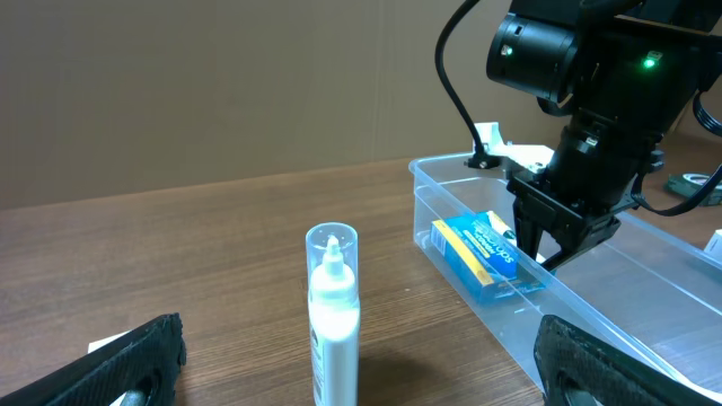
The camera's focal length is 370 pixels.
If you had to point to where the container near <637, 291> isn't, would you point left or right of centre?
left

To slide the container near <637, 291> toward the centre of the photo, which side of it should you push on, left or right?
right

